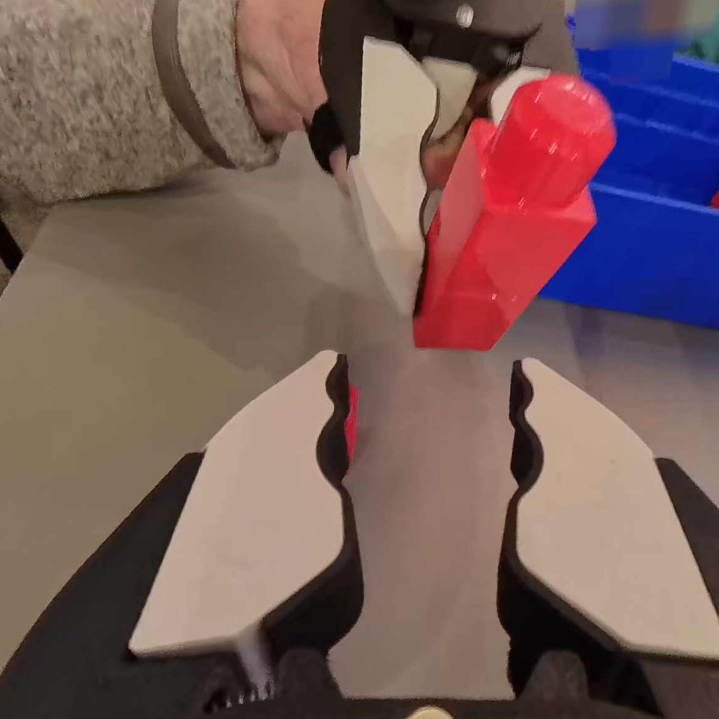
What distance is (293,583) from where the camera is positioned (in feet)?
0.229

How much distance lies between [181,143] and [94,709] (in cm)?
31.9

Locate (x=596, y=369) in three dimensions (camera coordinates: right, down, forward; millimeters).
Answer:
(163, 8, 321)

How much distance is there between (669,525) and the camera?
0.234 ft

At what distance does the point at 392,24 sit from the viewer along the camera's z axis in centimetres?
18.1

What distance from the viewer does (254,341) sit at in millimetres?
312

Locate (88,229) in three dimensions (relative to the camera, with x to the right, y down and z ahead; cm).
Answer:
(-16.7, -8.0, 35.5)

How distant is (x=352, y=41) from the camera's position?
178 mm

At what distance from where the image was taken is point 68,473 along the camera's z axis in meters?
0.257

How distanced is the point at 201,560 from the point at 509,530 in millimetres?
46

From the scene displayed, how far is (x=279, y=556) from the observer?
7.4cm

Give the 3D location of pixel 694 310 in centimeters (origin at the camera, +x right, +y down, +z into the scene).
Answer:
(24.7, -3.6, 33.7)

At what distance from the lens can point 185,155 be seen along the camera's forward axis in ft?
1.089

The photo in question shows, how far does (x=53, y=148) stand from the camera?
12.82 inches
